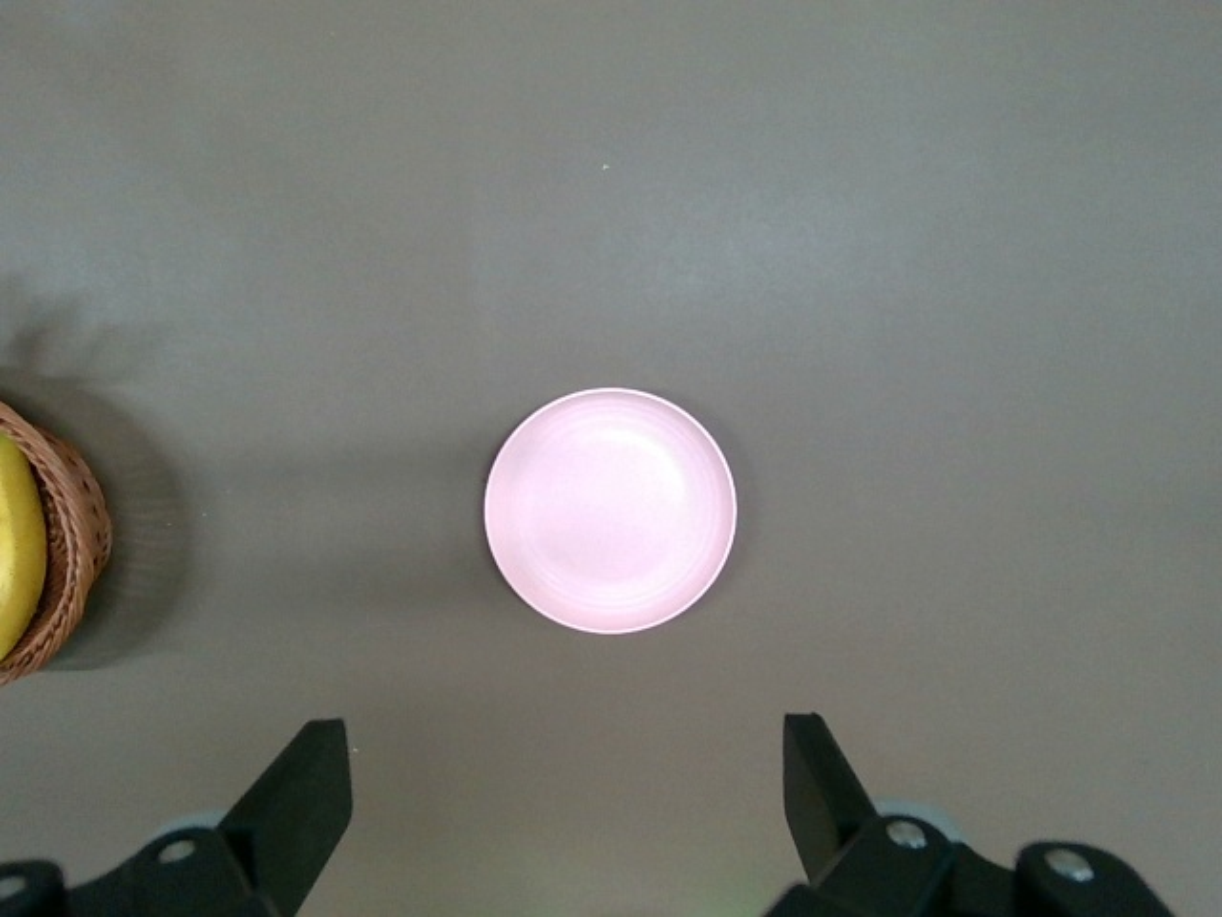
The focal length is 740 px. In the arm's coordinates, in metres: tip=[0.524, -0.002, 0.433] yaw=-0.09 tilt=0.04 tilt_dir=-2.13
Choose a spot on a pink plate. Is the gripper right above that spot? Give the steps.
Pink plate: pixel (608, 501)
Spot straight below the gripper: (607, 453)
Error right in the picture ≈ -0.001 m
Error up in the picture ≈ -0.038 m
Picture right, in the arm's axes = (cos(yaw), sin(yaw)) = (cos(-0.09), sin(-0.09)) = (0.996, -0.090)
Picture up, in the arm's axes = (-sin(yaw), cos(yaw)) = (0.090, 0.996)
Move = error right × picture right + error up × picture up = -0.001 × (0.996, -0.090) + (-0.038) × (0.090, 0.996) = (-0.004, -0.038) m
New position = tip + move = (0.524, -0.002) + (-0.004, -0.038) = (0.520, -0.040) m
Length of the move = √((-0.004)² + (-0.038)²) = 0.038 m
Lined up (within 0.02 m)? 0.038 ≥ 0.02, so no
